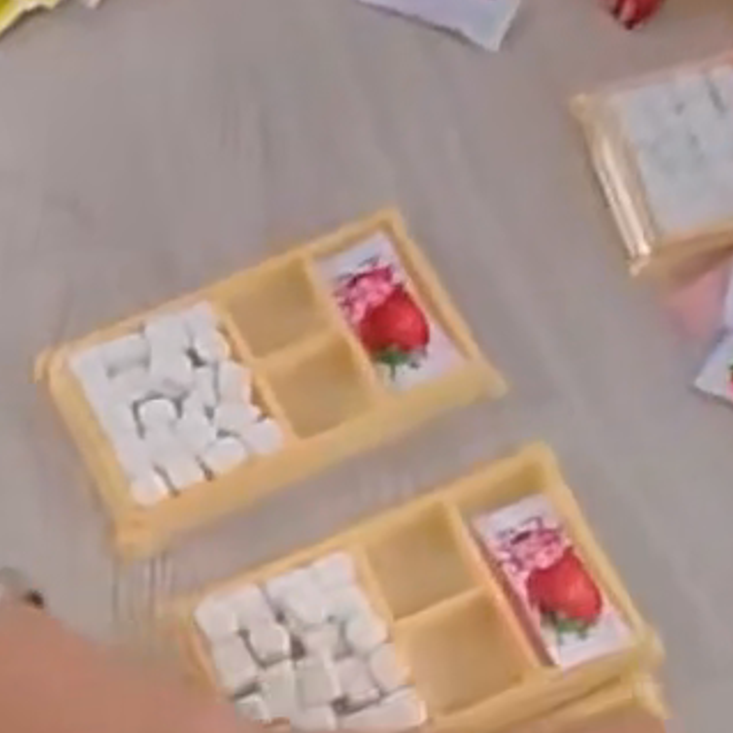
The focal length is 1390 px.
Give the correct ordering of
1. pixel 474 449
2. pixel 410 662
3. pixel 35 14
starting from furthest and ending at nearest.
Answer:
pixel 35 14, pixel 474 449, pixel 410 662

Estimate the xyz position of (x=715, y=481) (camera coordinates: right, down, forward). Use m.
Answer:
(0.115, 0.038, 0.461)

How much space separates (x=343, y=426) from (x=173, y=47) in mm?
174

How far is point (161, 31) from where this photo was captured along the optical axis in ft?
1.772

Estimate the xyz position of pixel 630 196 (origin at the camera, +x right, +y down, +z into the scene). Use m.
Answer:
(0.094, -0.060, 0.504)

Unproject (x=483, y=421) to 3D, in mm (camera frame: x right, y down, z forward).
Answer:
(39, 19, 466)

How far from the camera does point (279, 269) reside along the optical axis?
477mm

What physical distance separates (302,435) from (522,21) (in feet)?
0.665

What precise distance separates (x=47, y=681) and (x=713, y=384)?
0.840 feet

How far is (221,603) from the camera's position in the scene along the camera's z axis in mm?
416

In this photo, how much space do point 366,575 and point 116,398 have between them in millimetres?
100

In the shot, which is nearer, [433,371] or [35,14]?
[433,371]

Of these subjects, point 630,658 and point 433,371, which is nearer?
point 630,658

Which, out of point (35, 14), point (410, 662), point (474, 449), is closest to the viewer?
point (410, 662)

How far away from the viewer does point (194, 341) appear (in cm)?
46.2

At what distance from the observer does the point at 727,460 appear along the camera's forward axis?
46.5 cm

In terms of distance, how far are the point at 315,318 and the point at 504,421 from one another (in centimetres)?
7.2

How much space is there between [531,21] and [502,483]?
8.01 inches

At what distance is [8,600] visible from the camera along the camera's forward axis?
32.9cm

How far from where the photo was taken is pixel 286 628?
0.419 metres

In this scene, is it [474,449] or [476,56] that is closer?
[474,449]

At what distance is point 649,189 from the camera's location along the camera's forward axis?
506 millimetres

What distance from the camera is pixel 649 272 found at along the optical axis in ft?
1.615
